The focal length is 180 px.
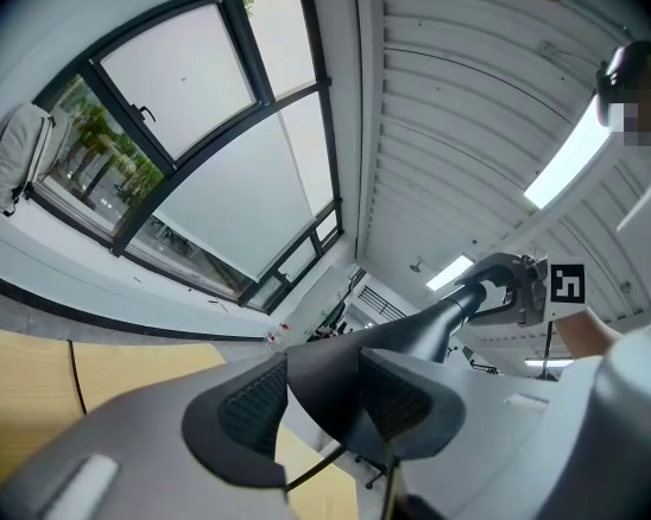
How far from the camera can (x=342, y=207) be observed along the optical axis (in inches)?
116.78

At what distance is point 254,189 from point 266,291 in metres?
1.771

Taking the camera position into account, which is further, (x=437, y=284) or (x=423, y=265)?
(x=423, y=265)

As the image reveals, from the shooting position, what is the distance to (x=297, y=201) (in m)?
2.101

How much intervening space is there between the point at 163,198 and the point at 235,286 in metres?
1.511

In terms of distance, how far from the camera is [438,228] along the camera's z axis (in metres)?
2.204

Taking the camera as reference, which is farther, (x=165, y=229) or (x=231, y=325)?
(x=231, y=325)

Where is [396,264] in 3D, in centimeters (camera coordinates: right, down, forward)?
(153.2, 8.5, 374.4)

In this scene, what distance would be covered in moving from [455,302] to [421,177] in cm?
213.8

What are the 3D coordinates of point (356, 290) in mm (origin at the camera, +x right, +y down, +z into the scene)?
(946, 909, 5279)

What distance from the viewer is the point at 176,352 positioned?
0.331 meters

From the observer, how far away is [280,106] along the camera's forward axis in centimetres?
109.9

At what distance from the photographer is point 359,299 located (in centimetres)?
525.9

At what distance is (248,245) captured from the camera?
1872mm

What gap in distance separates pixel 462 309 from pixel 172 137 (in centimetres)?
145.5

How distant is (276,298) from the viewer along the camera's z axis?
121.97 inches

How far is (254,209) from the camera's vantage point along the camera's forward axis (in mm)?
1656

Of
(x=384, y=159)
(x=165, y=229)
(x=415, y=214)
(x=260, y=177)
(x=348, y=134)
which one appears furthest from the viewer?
(x=415, y=214)

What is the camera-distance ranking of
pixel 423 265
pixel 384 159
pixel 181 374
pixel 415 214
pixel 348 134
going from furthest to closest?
1. pixel 423 265
2. pixel 415 214
3. pixel 384 159
4. pixel 348 134
5. pixel 181 374

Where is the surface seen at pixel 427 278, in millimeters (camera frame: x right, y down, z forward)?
(2019, 357, 3290)

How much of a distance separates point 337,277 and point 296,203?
1573mm

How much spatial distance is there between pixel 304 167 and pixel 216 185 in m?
1.016

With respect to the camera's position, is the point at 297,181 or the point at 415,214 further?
the point at 415,214
